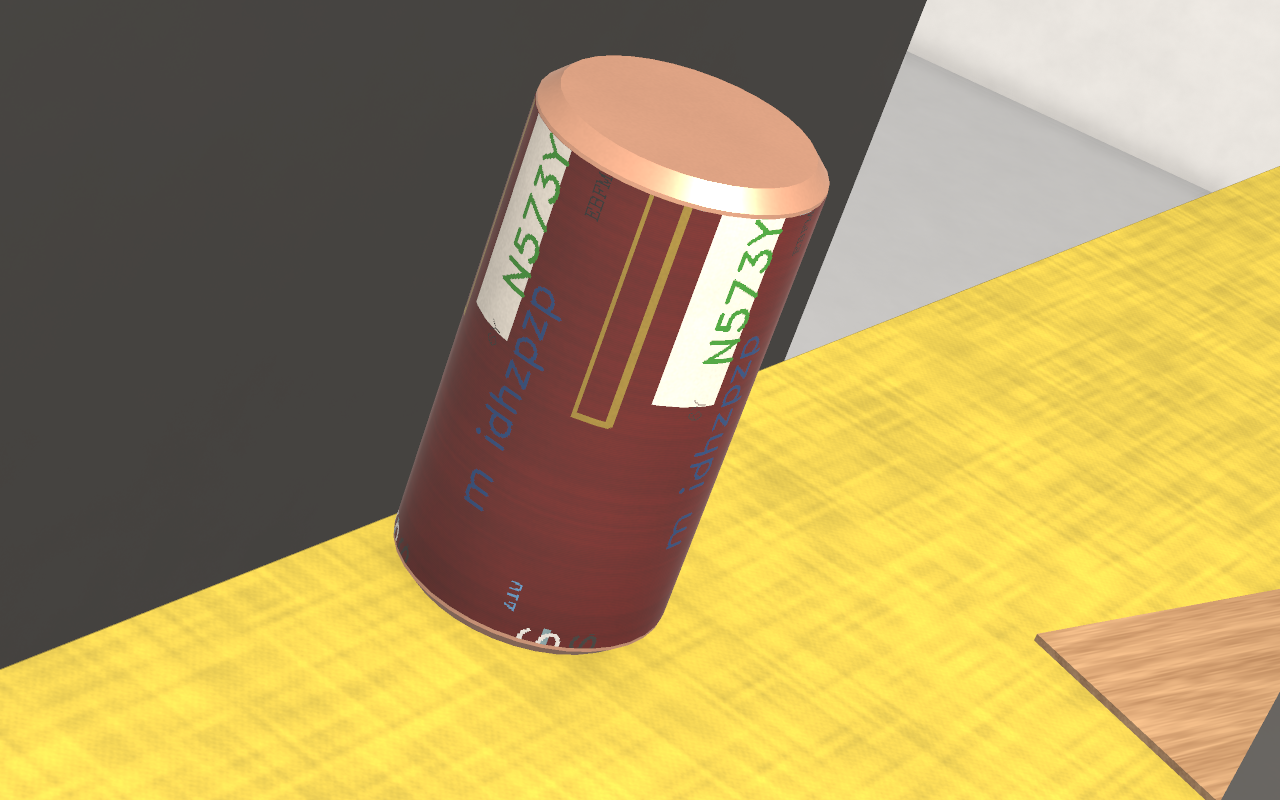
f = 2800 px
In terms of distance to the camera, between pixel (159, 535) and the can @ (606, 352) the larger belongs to pixel (159, 535).
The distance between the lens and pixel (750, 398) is 76.8 centimetres.
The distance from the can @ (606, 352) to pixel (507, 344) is 2.4 centimetres.
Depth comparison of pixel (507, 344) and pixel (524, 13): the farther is pixel (524, 13).
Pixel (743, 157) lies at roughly 59.0 centimetres from the camera.
